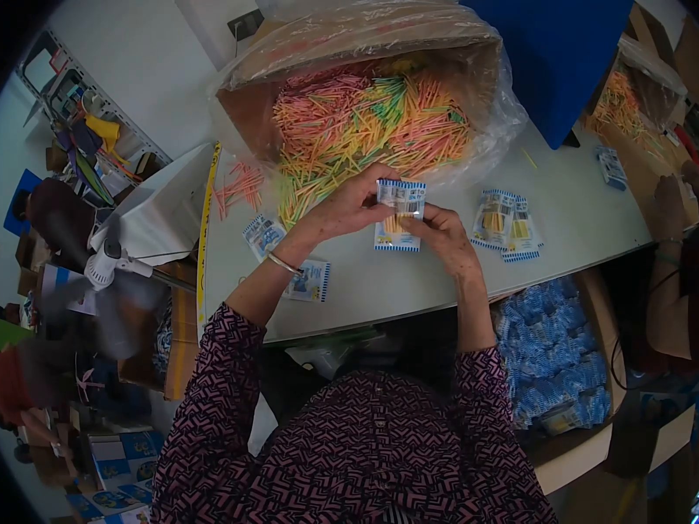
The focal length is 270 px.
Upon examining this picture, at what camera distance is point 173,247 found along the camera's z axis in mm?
708

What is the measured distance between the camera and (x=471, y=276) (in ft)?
1.033

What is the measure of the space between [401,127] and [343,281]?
1.007 ft

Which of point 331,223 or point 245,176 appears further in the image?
point 245,176

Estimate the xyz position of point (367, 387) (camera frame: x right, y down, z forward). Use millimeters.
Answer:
(27, 205, 406)

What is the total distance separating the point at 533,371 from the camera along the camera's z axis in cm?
42.4

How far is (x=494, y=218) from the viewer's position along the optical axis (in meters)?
0.388

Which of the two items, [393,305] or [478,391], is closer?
[478,391]

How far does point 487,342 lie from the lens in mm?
309

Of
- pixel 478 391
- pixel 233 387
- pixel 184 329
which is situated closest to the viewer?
pixel 233 387

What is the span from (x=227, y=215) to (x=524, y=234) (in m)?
0.565

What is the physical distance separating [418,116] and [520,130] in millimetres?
193

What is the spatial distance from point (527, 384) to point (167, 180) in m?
1.095

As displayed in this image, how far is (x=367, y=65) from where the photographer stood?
0.529 metres

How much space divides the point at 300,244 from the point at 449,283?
0.246 meters

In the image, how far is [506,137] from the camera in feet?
1.196

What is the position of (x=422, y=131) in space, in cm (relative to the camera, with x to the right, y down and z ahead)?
(13.2, -24.7, 44.8)

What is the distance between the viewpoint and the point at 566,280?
470 millimetres

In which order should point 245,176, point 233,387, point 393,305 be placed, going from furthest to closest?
point 245,176 > point 393,305 > point 233,387

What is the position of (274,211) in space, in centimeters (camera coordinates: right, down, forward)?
(-13.8, -9.2, 47.4)

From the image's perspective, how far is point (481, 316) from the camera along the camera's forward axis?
316mm

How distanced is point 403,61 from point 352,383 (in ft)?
2.277
